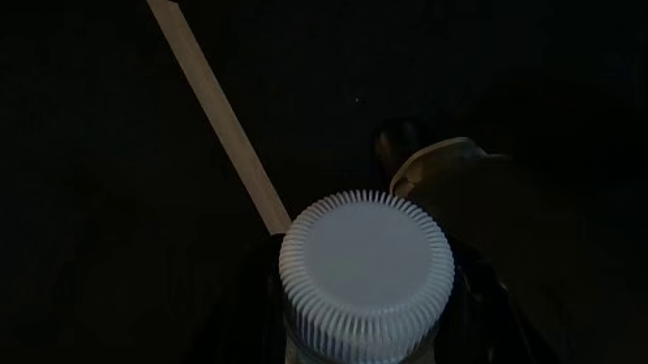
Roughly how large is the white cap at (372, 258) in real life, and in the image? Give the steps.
Actual span ≈ 3.0 cm
Opposite edges: (316, 352), (407, 201)
Span in the image = √((407 - 316)² + (352 - 201)²) = 176 px
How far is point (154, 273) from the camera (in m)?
0.622
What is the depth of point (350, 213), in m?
0.090
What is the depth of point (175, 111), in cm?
58.2
